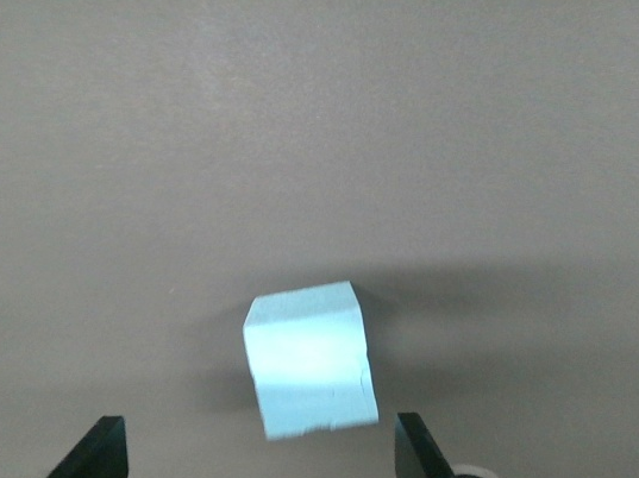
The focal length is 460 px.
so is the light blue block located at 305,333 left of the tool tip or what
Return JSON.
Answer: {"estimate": false}
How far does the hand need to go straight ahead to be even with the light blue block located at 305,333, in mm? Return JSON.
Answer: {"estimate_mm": 56}
